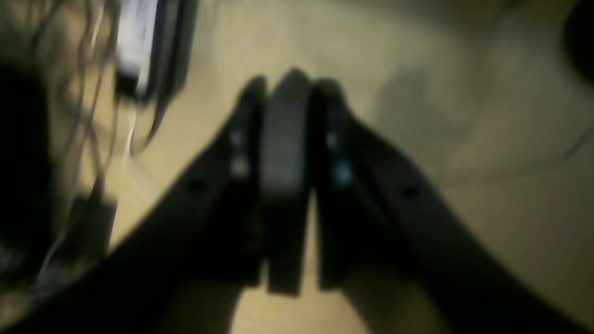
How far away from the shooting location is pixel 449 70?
0.32 metres

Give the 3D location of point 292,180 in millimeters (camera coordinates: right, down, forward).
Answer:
(-1, 2, 87)

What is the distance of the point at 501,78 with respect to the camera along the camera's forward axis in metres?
0.31

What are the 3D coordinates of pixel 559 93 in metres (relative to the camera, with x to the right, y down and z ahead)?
(0.163, -0.046, 0.304)

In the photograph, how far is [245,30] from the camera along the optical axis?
0.34m

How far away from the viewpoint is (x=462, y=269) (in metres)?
0.07

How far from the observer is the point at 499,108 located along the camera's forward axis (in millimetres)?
321

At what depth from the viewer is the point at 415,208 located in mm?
75

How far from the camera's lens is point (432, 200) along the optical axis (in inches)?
3.03

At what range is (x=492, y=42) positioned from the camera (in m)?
0.30

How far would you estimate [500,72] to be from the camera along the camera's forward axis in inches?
12.16

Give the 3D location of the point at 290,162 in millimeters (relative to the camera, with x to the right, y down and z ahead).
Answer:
(-1, -1, 87)
